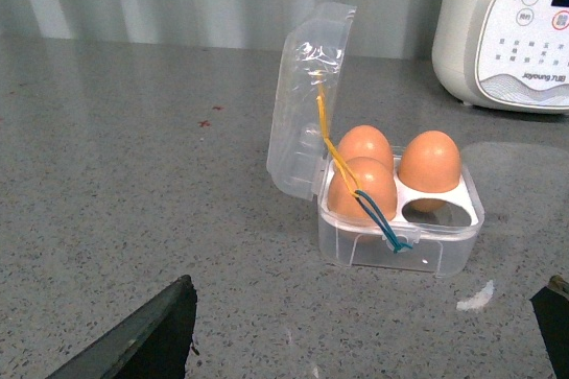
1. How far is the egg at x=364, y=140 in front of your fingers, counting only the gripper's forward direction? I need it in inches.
6.9 in.
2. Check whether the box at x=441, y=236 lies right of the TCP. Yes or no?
yes
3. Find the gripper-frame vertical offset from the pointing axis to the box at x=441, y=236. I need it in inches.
It's 2.4 in down.
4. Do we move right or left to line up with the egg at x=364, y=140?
The egg at x=364, y=140? right.
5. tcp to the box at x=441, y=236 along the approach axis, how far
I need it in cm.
The box at x=441, y=236 is 11.4 cm ahead.
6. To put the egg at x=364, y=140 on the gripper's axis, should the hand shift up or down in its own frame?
It's down in the gripper's frame.
